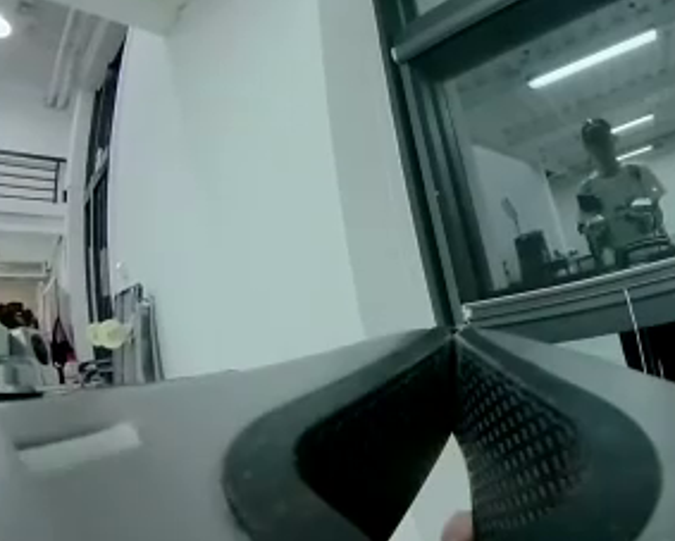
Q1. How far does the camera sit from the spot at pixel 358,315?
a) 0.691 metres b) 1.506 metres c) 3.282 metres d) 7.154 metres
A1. a) 0.691 metres

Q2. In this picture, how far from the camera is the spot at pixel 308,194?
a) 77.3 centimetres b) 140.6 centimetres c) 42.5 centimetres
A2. a) 77.3 centimetres

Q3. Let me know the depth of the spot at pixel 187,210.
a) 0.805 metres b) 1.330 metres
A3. b) 1.330 metres

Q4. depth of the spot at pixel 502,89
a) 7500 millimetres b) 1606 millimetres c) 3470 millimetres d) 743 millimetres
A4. d) 743 millimetres

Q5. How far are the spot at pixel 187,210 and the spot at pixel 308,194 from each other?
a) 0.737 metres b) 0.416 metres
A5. a) 0.737 metres

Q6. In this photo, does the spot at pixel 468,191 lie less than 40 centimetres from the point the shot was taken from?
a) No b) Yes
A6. a) No

